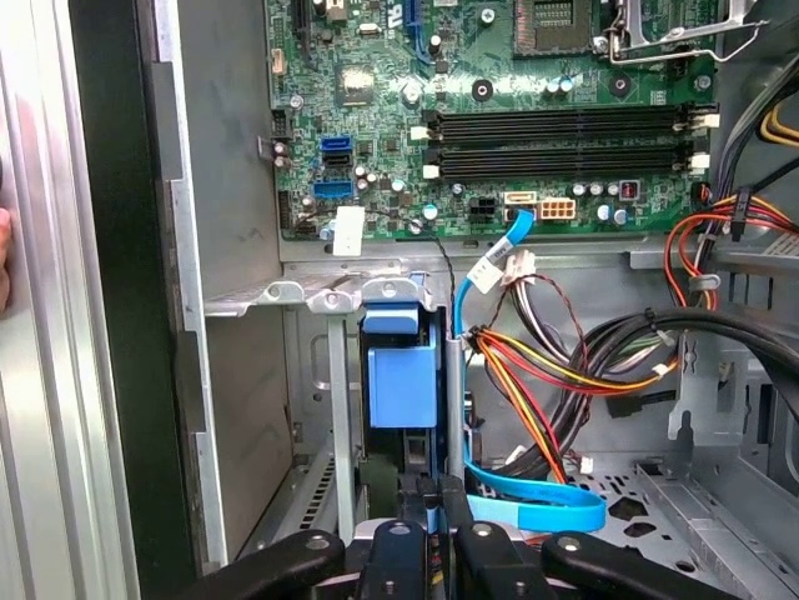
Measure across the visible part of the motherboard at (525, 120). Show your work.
True span ≈ 23.4 cm
Edge pixels: (274, 120), (713, 120)
Span in pixels = 713 − 274 = 439 px
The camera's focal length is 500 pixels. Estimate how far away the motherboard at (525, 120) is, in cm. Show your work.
Depth = focal length × true span ÷ span in pixels = 500 × 23.4 ÷ 439 = 26.7 cm
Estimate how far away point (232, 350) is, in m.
0.23
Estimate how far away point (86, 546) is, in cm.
35.5
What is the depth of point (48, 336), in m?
0.33
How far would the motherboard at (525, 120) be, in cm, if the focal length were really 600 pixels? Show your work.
Depth = focal length × true span ÷ span in pixels = 600 × 23.4 ÷ 439 = 32.0 cm
